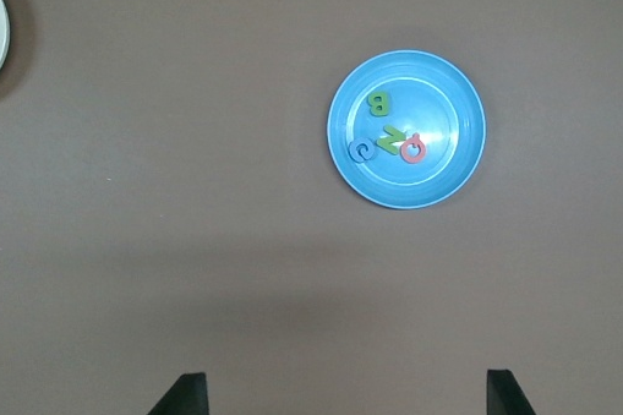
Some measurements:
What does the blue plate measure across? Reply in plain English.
Edge to edge, the blue plate spans 19.8 centimeters.

